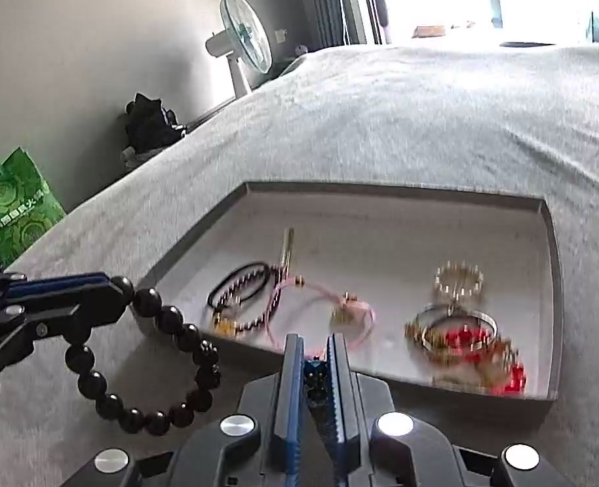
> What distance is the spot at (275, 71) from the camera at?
roughly 214.2 centimeters
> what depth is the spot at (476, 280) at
roughly 27.8 centimeters
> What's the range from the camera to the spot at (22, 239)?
roughly 107.7 centimeters
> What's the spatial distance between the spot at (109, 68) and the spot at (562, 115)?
roughly 158.2 centimeters
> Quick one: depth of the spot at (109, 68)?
roughly 141.1 centimeters
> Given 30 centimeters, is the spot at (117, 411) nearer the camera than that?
yes
